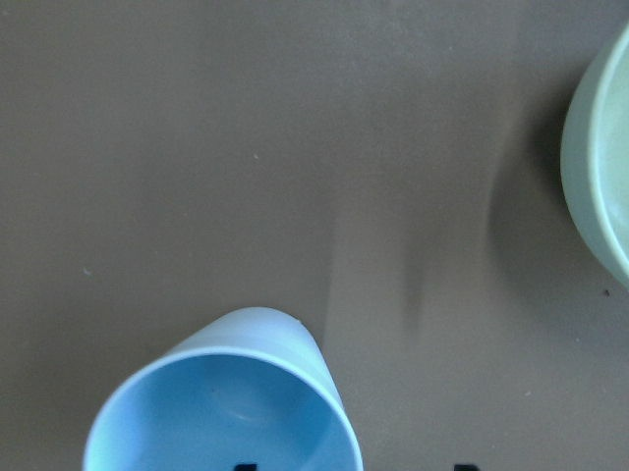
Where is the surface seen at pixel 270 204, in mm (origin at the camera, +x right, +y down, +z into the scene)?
(-20, -13, 203)

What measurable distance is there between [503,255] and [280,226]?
0.102 metres

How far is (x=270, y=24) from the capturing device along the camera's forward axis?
197 millimetres

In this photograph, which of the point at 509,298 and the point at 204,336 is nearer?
the point at 204,336

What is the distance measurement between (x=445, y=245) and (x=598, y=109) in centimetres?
8.3

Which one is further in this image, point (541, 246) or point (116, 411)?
point (541, 246)

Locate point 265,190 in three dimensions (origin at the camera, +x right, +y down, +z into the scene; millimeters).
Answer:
(-22, -19, 203)

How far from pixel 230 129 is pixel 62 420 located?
6.18 inches

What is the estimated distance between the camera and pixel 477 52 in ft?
0.649

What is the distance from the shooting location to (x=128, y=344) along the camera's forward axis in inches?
8.23

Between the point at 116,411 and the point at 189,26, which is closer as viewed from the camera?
the point at 116,411

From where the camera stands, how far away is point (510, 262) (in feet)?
0.676

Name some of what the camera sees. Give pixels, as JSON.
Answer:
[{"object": "pale green bowl", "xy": [600, 147]}]

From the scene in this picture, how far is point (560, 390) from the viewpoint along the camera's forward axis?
0.212 m

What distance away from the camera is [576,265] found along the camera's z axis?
20.6cm

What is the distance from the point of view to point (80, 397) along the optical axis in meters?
0.211

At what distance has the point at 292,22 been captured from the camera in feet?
0.646

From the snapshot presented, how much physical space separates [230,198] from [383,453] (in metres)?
0.139
